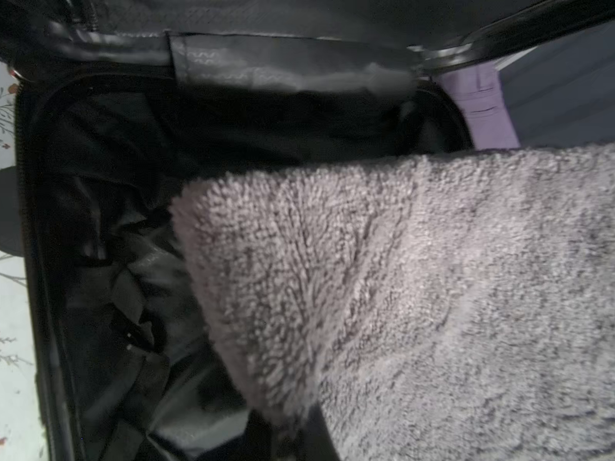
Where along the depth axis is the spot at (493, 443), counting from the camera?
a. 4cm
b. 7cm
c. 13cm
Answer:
c.
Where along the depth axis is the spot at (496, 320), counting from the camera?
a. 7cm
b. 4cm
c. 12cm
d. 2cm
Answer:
c.
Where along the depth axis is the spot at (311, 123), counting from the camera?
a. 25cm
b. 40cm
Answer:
a.
